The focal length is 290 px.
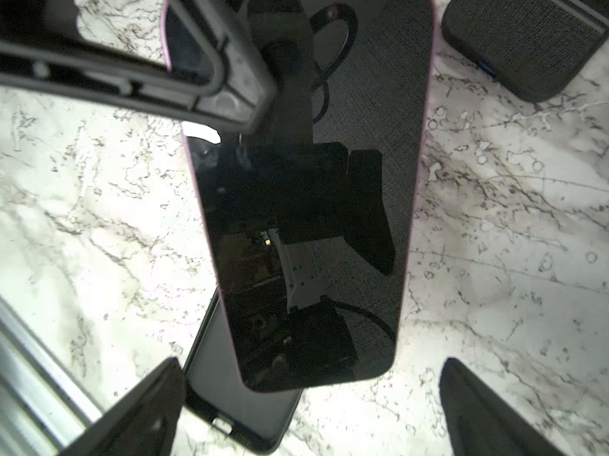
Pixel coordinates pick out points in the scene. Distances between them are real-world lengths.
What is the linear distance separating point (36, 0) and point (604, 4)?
0.766ft

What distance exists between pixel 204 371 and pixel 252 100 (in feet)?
0.59

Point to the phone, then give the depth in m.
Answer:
(304, 187), 0.096 m

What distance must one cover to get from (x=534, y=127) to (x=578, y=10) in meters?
0.06

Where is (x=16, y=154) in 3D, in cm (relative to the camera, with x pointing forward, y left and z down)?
(21.7, 21.2, -5.2)

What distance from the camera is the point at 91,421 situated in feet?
0.71

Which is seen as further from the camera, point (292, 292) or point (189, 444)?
point (189, 444)

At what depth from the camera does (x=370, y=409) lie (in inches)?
7.04

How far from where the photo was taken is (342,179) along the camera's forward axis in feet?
0.31

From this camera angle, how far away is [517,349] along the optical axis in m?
0.16

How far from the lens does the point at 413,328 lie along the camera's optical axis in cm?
17.1

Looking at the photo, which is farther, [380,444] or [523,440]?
[380,444]

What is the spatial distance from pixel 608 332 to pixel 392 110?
0.18 m

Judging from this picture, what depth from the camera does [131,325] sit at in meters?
0.21

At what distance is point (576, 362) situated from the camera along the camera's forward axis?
0.16 metres

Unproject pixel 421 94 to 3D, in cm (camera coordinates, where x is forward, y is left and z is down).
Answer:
(8.1, -3.4, -3.7)

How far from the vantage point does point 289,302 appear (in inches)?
4.62

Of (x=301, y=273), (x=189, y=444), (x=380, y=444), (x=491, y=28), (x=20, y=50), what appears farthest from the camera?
(x=189, y=444)
